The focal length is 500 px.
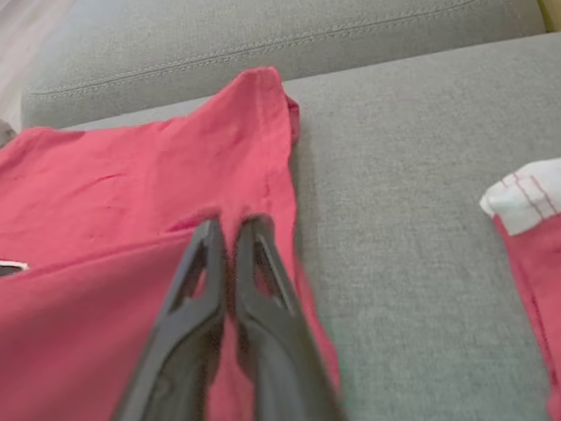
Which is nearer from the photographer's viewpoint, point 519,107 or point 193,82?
point 519,107

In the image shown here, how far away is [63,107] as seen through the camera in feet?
1.655

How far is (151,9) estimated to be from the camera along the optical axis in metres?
0.523

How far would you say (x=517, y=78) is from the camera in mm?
287

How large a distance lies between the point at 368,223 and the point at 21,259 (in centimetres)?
16.7

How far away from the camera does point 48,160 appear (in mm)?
300

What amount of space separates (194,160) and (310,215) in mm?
65

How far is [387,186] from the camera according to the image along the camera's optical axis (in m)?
0.236

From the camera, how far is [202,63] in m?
0.474

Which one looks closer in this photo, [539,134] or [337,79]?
[539,134]

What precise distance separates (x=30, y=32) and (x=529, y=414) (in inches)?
74.52

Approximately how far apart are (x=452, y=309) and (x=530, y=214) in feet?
0.137

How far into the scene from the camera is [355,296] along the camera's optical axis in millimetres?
196

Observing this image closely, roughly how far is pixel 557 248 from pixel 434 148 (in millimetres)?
87

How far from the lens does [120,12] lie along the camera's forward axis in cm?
54.1

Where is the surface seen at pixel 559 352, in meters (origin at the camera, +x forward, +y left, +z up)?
(0.157, -0.082, -0.042)

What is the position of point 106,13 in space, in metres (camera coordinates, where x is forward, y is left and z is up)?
(0.552, 0.201, 0.228)

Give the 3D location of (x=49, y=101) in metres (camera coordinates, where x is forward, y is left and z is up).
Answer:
(0.507, 0.247, 0.116)

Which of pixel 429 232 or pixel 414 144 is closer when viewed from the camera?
pixel 429 232

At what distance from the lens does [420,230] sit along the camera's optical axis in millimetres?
213

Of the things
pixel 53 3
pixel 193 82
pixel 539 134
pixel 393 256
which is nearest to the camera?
pixel 393 256

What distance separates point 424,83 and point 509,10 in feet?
0.686

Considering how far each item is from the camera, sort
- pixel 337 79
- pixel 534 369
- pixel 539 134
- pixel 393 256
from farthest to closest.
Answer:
1. pixel 337 79
2. pixel 539 134
3. pixel 393 256
4. pixel 534 369
